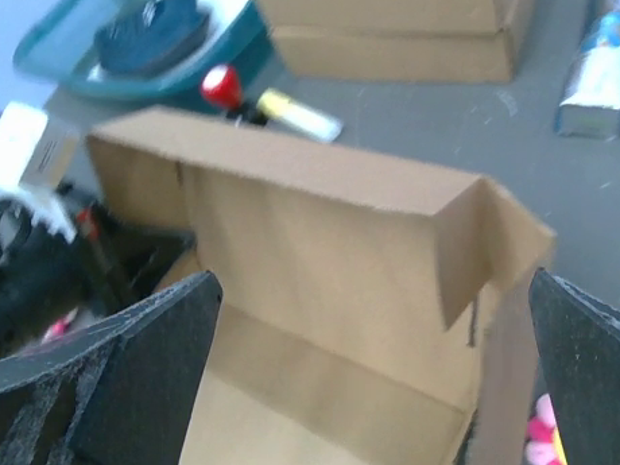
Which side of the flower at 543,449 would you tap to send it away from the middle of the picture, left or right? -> left
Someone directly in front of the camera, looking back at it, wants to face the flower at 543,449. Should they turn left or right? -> left
